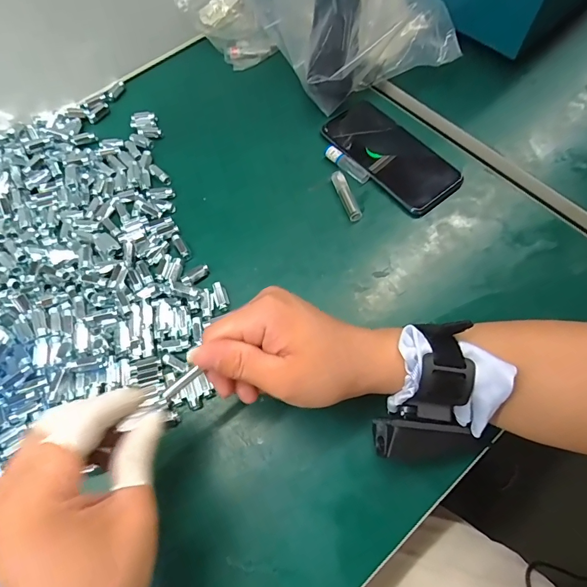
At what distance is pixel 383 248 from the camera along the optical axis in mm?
390

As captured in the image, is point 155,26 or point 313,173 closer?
point 313,173

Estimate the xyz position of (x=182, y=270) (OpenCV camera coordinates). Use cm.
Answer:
(-10.7, -2.2, 38.2)

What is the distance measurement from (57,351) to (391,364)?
27.6 cm

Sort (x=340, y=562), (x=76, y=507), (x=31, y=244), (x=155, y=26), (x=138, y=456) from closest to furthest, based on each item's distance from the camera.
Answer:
(x=76, y=507), (x=138, y=456), (x=340, y=562), (x=31, y=244), (x=155, y=26)

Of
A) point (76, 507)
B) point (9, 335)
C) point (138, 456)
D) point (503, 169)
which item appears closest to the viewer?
point (76, 507)

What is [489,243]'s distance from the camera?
1.256 feet

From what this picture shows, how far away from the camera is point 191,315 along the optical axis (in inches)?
14.10

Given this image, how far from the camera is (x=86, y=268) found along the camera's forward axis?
1.225 feet

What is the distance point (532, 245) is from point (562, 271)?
3.6cm

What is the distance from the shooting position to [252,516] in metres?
0.30

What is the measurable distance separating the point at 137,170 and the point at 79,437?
1.037ft

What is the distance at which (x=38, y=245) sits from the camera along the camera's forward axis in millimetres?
392

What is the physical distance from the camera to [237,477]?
1.013 feet

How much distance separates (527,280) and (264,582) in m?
0.33

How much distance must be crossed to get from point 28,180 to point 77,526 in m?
0.37

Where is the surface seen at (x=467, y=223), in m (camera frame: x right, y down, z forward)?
(0.174, -0.070, 0.394)

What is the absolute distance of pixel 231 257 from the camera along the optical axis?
39.0 centimetres

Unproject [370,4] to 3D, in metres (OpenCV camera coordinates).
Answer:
(0.088, -0.329, 0.448)

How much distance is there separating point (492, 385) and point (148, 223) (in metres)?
0.34

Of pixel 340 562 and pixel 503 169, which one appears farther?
pixel 503 169

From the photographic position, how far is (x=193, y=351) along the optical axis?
0.820ft

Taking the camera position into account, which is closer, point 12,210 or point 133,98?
point 12,210
